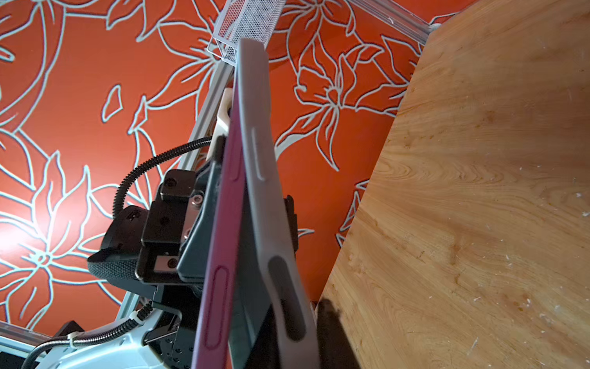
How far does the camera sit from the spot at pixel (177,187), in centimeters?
about 18.3 cm
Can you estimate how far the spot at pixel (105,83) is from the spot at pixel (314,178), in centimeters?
about 53.1 cm
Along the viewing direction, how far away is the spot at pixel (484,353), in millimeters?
about 263 mm
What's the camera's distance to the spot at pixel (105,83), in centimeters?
about 59.8 cm
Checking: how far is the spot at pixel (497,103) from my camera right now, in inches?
about 13.7 in
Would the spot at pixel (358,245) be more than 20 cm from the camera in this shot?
yes
